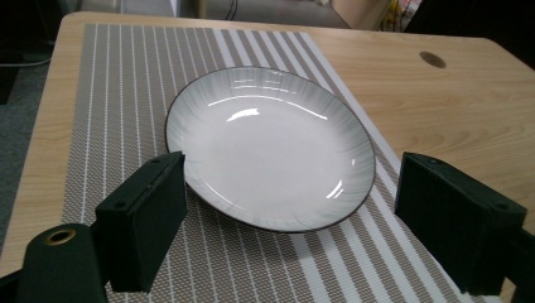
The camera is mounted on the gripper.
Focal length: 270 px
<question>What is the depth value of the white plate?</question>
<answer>about 26.7 cm</answer>
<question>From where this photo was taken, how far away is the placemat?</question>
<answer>about 20.8 cm</answer>
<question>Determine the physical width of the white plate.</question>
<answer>about 17.1 cm</answer>
